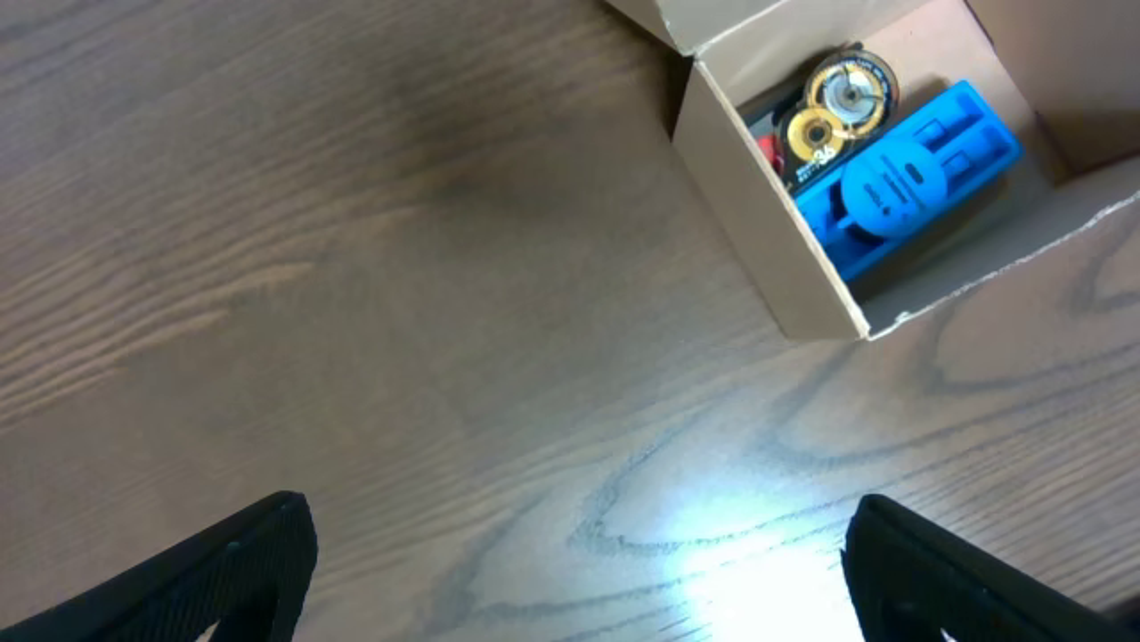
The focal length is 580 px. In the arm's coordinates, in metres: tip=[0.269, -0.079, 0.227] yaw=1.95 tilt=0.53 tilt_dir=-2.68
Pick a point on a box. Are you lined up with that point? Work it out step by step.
Box: pixel (1042, 52)
Going straight down, the gripper lands at: (592, 413)
Offset right in the image ≈ 0.235 m
Offset up in the image ≈ 0.192 m
Image right, in the arm's axes = (cos(yaw), sin(yaw)) = (cos(1.95), sin(1.95)) = (-0.370, 0.929)
Image up, in the arm's axes = (-sin(yaw), cos(yaw)) = (-0.929, -0.370)
Move = offset right × image right + offset up × image up = 0.235 × (-0.370, 0.929) + 0.192 × (-0.929, -0.370) = (-0.265, 0.147) m
Target = tip + move = (0.269, -0.079) + (-0.265, 0.147) = (0.004, 0.068) m
Length of the move = √((-0.265)² + 0.147²) = 0.303 m
Lined up (within 0.02 m)? 0.303 ≥ 0.02, so no
